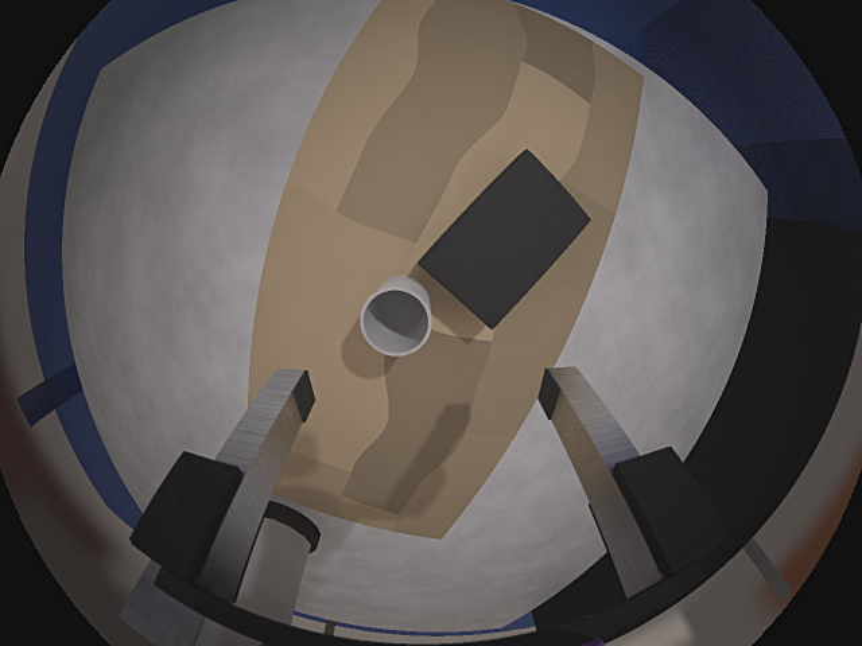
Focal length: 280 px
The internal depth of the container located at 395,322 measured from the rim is 4.0 centimetres.
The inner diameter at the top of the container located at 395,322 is 3.1 centimetres.
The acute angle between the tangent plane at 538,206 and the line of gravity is 90 deg.
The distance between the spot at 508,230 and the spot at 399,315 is 8.1 centimetres.
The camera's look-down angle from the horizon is 74 deg.
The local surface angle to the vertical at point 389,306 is 90 deg.
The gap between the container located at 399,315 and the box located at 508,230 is 0.9 centimetres.
